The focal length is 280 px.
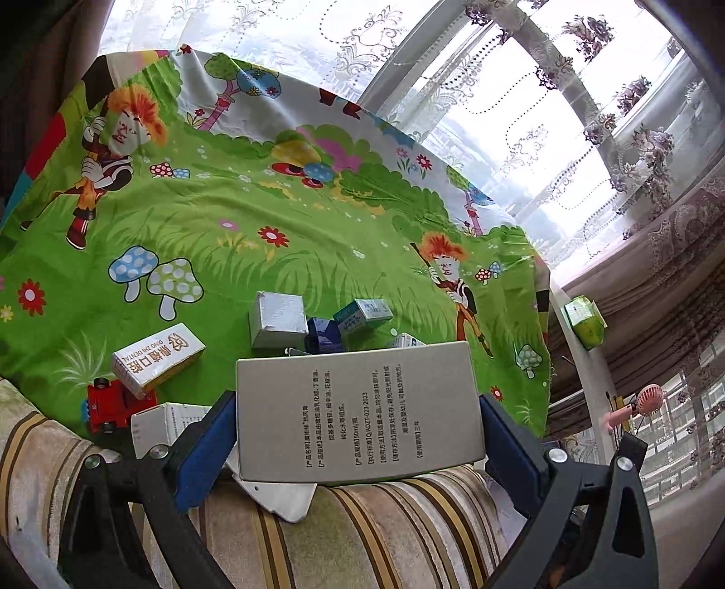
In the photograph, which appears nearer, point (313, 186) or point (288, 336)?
point (288, 336)

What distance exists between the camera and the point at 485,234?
58.0cm

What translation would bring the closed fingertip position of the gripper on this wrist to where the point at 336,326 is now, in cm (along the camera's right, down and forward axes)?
(-2.0, -2.2, 14.3)

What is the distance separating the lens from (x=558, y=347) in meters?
1.06

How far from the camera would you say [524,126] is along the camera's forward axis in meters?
0.48

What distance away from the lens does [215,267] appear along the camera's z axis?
0.842 feet

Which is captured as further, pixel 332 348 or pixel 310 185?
pixel 310 185

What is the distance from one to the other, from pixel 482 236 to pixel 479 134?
0.26m

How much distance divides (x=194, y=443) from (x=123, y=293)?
201 mm

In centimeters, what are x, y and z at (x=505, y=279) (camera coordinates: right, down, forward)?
(30.4, -7.0, 51.9)

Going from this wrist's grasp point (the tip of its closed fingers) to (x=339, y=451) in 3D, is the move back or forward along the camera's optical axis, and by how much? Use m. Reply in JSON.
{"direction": "back", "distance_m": 0.040}

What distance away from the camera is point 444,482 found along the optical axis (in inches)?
8.96

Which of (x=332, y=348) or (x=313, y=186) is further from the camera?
(x=313, y=186)

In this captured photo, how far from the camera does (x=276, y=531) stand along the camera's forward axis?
0.401ft

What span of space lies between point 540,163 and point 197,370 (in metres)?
0.88

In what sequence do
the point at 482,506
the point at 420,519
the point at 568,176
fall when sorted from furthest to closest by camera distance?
the point at 568,176 → the point at 482,506 → the point at 420,519

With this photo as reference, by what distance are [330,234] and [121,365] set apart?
317 millimetres

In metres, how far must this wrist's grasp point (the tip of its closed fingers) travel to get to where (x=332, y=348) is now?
0.13

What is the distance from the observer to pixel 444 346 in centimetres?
10.8

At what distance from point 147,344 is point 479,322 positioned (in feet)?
1.65

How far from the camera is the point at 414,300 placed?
412 millimetres

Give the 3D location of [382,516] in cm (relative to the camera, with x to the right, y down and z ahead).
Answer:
(1.8, 14.7, 16.3)

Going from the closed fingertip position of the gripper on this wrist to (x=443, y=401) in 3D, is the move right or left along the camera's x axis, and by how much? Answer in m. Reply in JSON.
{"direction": "right", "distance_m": 0.033}

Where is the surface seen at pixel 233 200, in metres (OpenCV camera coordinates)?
(-0.162, -0.147, 0.319)

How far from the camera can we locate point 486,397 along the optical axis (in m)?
0.10

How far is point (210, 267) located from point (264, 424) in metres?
0.22

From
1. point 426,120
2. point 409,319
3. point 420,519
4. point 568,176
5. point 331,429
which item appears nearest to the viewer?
point 331,429
